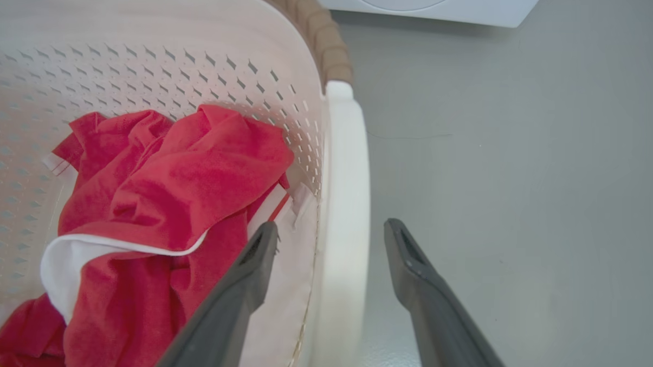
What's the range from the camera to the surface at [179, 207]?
Approximately 13.9 cm
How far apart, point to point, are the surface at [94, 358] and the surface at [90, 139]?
Approximately 16.4 cm
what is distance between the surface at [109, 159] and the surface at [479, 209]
Approximately 30.6 cm
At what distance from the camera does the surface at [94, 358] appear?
Approximately 12.5 cm
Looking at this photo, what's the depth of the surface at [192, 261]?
Approximately 14.0 cm
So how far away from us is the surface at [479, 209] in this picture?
Approximately 21.7 cm
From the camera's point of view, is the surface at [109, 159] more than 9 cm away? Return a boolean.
True
